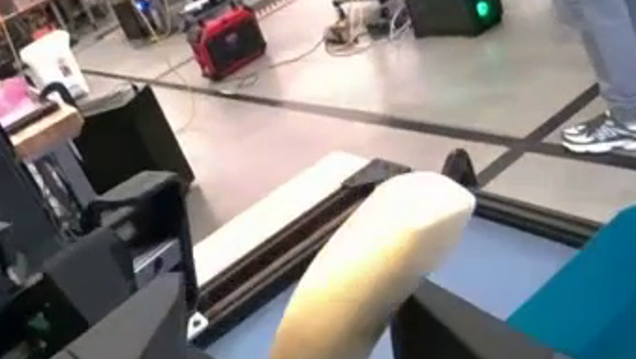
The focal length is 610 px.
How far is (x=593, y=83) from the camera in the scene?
8.656 feet

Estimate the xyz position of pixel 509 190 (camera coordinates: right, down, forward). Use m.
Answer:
(0.650, 0.042, 2.197)

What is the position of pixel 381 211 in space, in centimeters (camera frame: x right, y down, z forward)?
(0.9, 0.5, 9.5)

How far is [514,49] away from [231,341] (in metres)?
2.917

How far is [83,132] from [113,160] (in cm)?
18.7

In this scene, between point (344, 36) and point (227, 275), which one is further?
point (344, 36)

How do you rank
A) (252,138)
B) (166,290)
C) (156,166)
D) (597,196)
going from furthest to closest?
(252,138) > (156,166) > (597,196) > (166,290)

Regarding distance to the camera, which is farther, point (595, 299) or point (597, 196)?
point (597, 196)

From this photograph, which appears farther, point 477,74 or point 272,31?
point 272,31

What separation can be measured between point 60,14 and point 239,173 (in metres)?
3.354

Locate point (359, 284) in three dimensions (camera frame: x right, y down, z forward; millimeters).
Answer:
(6, 16, 93)

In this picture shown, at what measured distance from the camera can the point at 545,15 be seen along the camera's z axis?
3.403m

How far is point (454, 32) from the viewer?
367.3cm

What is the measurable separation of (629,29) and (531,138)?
1.815 feet

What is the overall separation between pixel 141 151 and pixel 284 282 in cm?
223.2

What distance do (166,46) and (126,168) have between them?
3.190 meters

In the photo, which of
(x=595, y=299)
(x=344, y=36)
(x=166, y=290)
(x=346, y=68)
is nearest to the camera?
(x=166, y=290)

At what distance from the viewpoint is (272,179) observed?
287.5cm

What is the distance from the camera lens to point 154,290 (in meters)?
0.091

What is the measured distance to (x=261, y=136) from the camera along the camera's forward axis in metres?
3.376

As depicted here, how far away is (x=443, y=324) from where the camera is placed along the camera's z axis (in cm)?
8.8

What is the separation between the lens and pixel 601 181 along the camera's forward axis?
6.811ft

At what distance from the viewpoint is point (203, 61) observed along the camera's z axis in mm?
4579
